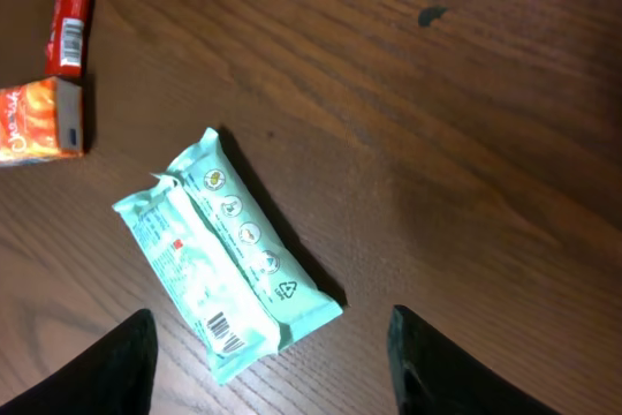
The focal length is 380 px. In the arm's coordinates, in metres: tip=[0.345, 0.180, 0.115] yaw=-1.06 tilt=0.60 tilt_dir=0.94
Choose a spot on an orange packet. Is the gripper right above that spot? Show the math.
Orange packet: at (29, 122)
Spot straight below the gripper: (324, 292)
Gap right in the picture ≈ -0.193 m
Gap up in the picture ≈ 0.106 m
Picture right, in the arm's axes = (cos(yaw), sin(yaw)) = (cos(-1.06), sin(-1.06)) = (0.489, -0.872)
Picture up, in the arm's axes = (-sin(yaw), cos(yaw)) = (0.872, 0.489)
Move = gap right × picture right + gap up × picture up = -0.193 × (0.489, -0.872) + 0.106 × (0.872, 0.489) = (-0.002, 0.220) m
New position = tip + move = (0.345, 0.180) + (-0.002, 0.220) = (0.343, 0.400) m
Length of the move = √((-0.002)² + 0.220²) = 0.220 m
Lined up (within 0.02 m)? 0.220 ≥ 0.02, so no
